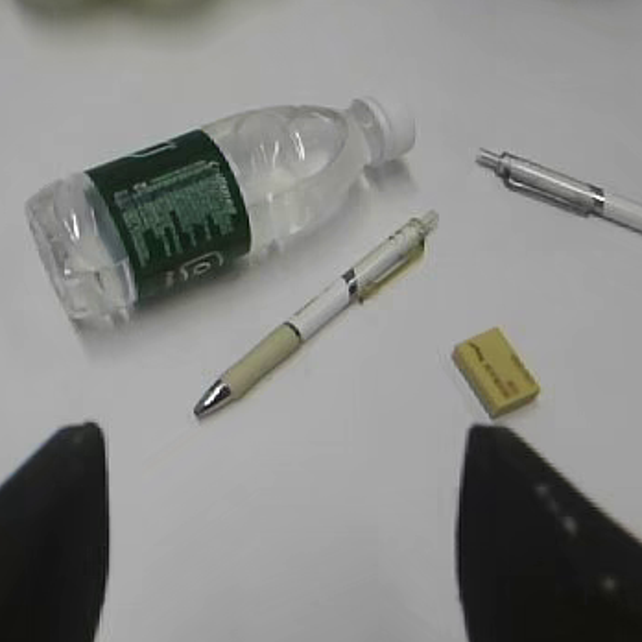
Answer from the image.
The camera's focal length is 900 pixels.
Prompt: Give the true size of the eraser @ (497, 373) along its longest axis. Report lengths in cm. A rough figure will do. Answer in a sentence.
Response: From one end to the other, the eraser @ (497, 373) is roughly 3 cm.

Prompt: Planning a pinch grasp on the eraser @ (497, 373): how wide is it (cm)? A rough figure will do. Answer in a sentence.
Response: The span of the eraser @ (497, 373) from edge to edge is 2 cm.

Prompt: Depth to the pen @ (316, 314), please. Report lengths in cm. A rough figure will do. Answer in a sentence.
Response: The depth of the pen @ (316, 314) is 39 cm.

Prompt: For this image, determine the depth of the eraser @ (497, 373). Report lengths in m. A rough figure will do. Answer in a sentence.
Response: In camera coordinates, the eraser @ (497, 373) has a depth of 0.37 m.

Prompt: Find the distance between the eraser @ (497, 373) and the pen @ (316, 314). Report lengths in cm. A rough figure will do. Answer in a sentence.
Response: The direct distance between the eraser @ (497, 373) and the pen @ (316, 314) works out to 8 cm.

